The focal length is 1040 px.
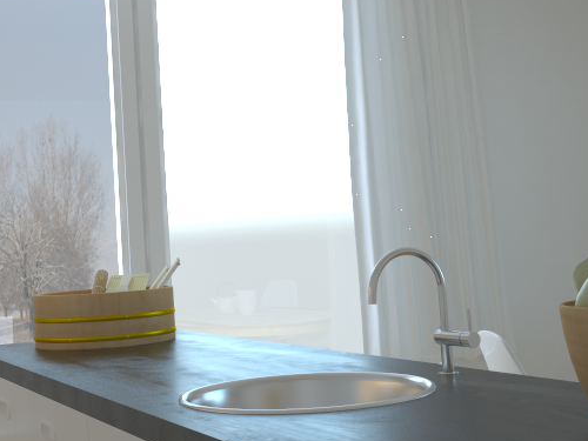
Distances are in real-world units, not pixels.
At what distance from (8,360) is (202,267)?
200cm

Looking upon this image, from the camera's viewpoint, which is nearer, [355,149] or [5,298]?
[5,298]

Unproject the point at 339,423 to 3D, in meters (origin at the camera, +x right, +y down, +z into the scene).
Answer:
(0.06, 0.26, 1.36)

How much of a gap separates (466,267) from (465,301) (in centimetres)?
15

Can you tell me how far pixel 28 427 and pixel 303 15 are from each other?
290 cm

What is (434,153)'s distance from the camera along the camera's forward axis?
4.78 meters

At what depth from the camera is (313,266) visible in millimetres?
4663

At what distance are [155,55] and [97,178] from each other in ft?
1.91

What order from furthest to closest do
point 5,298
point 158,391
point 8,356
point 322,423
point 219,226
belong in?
point 219,226
point 5,298
point 8,356
point 158,391
point 322,423

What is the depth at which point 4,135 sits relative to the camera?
13.3ft

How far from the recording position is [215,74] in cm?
449

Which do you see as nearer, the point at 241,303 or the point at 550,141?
the point at 241,303

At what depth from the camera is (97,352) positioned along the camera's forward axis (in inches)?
99.5

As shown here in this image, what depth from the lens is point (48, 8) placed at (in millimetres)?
4162

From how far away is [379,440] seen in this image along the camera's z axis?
1233 millimetres

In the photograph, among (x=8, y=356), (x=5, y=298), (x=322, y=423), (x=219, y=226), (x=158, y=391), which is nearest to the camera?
(x=322, y=423)

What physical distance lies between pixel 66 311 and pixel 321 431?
1.46m

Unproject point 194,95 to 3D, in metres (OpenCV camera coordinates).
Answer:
(-0.43, -0.54, 4.44)

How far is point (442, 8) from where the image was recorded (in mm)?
4874

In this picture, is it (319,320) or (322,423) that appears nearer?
(322,423)

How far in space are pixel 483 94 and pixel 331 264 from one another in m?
1.14

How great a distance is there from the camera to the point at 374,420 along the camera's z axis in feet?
4.49

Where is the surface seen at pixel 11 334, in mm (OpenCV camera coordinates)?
(-1101, 443, 4040)
